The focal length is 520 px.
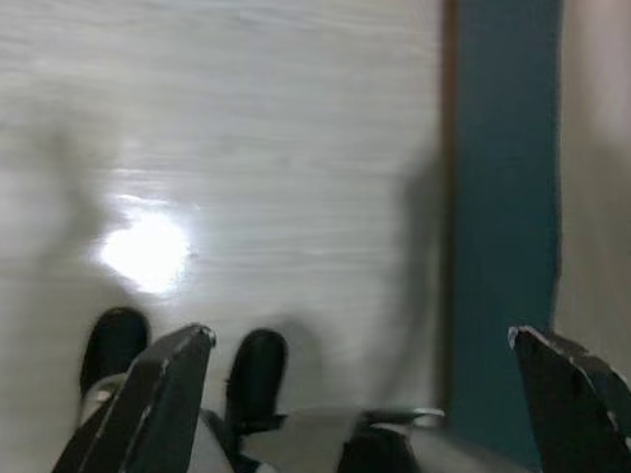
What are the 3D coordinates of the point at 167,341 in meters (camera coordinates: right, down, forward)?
(-0.029, 0.020, 0.099)

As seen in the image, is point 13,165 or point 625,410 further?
point 13,165

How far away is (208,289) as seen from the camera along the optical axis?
64.2cm

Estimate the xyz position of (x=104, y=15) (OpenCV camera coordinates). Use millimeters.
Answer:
(-245, -257, 611)

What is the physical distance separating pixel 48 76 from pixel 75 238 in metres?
0.181

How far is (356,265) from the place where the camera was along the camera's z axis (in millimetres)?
726

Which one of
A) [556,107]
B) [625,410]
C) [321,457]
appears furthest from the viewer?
[556,107]

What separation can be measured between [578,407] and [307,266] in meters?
0.610

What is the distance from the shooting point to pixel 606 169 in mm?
442

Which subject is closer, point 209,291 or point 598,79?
point 598,79

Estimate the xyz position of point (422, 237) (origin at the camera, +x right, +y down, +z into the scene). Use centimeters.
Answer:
(16.1, 0.2, 77.8)

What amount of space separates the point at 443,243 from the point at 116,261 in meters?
0.470

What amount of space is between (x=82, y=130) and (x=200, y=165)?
5.39 inches

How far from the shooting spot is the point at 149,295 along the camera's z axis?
0.617 m

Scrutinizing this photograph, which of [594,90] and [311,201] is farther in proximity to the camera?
[311,201]

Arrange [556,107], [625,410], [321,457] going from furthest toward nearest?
1. [556,107]
2. [321,457]
3. [625,410]

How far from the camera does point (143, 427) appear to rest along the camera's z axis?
0.075 m

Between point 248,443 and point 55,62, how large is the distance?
0.472 meters

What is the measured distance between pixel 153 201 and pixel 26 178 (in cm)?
13.5

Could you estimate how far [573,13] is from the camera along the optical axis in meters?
0.493

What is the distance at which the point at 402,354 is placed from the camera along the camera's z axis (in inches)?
29.96

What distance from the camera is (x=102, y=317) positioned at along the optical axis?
59.5 cm

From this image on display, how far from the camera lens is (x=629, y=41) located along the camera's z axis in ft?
1.369
